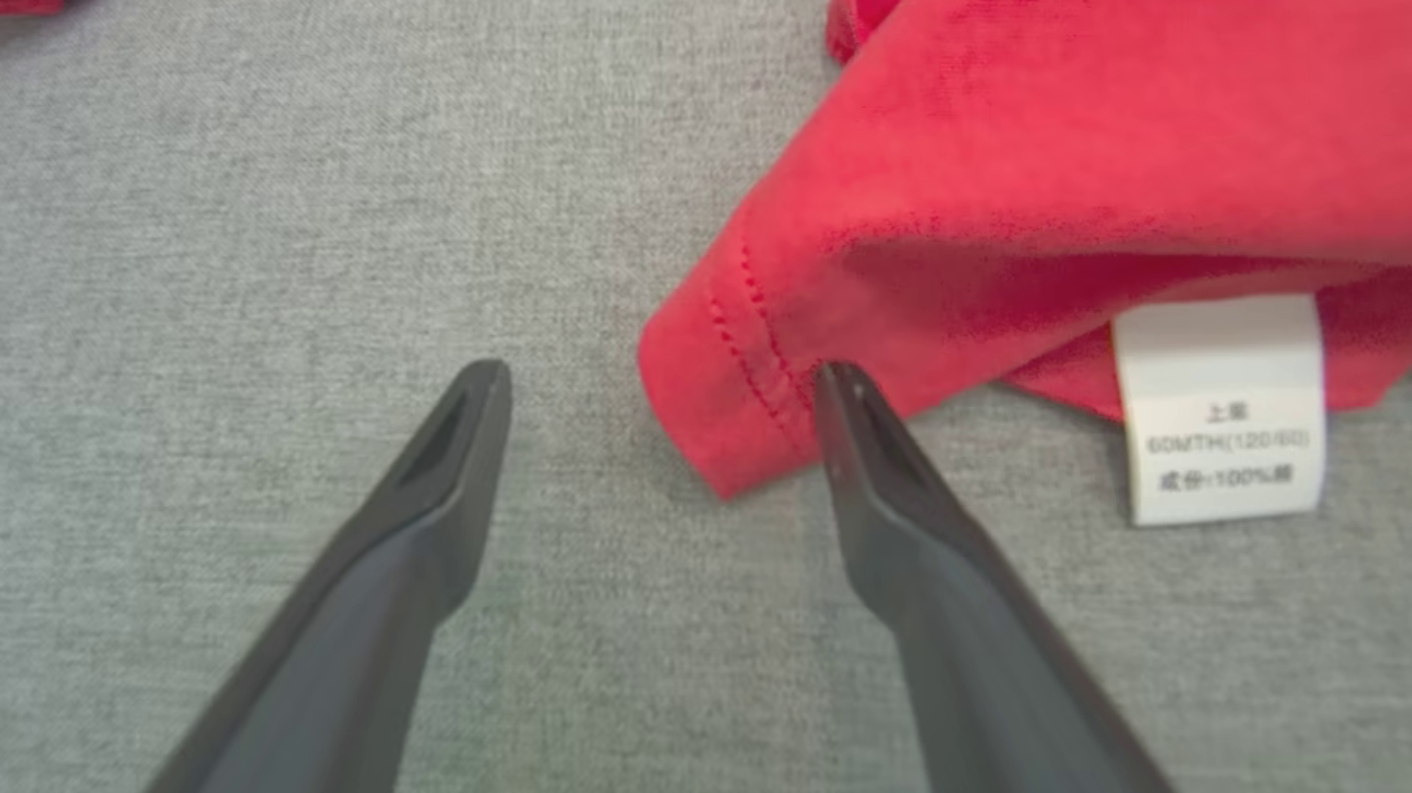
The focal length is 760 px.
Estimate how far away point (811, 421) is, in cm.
10.6
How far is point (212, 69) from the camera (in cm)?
15.5
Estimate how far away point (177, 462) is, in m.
0.12
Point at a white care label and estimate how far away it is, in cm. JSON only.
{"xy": [1218, 410], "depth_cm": 10.4}
